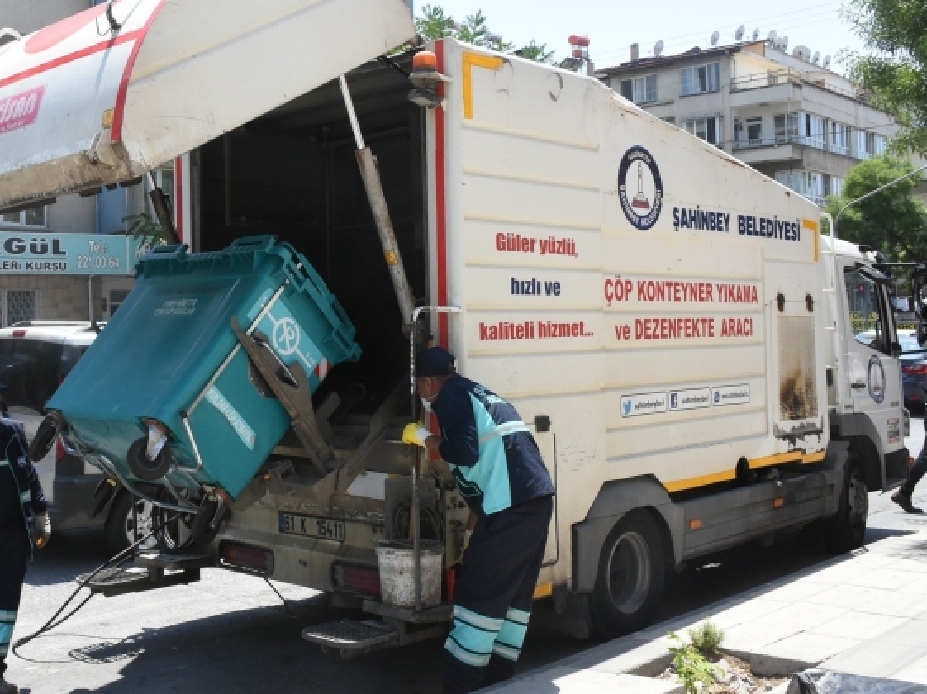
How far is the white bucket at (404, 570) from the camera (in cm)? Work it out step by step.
Opposite edges: (408, 543), (408, 608)
Real span ≈ 27.2 cm
Span in the image = 608 − 543 = 65 px
Focal length ≈ 1120 px
Depth = focal length × real span ÷ span in the image = 1120 × 27.2 ÷ 65 = 468.7 cm
